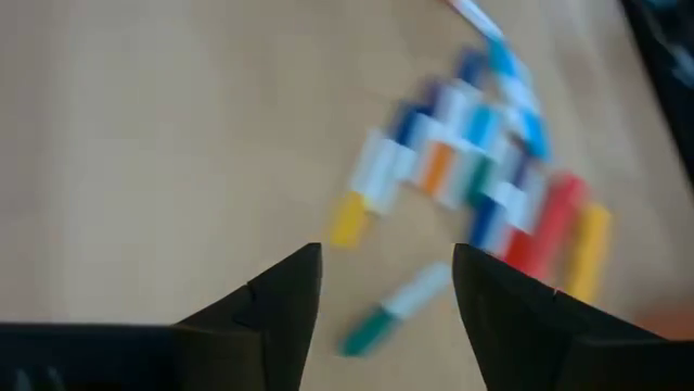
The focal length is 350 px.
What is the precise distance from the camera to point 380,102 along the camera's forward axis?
0.265 metres

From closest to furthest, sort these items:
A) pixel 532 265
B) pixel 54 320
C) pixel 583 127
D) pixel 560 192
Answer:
pixel 54 320
pixel 532 265
pixel 560 192
pixel 583 127

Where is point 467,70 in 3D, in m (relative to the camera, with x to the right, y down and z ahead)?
(0.097, -0.106, 0.289)

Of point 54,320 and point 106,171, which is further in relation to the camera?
point 106,171

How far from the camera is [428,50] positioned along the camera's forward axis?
28.7cm

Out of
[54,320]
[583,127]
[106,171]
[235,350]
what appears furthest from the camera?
[583,127]

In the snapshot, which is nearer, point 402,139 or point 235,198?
point 235,198

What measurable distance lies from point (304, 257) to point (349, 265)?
140 millimetres

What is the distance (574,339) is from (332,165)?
7.91 inches

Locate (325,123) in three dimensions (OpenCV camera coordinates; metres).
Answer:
(-0.017, -0.054, 0.252)

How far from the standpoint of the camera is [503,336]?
7.5 centimetres

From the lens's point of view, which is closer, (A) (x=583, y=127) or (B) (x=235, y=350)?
(B) (x=235, y=350)

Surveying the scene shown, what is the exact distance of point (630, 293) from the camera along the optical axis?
10.35 inches

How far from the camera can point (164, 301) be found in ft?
0.662

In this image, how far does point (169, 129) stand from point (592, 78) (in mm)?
356

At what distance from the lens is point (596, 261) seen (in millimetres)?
262

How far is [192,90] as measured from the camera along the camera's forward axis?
24.0 cm

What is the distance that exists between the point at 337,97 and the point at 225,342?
0.771 feet

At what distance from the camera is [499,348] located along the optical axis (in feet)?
0.251

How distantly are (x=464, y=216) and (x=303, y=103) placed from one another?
0.142m

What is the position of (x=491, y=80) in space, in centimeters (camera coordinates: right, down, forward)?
(11.7, -9.7, 28.9)

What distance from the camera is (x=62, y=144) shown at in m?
0.214

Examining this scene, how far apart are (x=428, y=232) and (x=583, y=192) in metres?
0.140
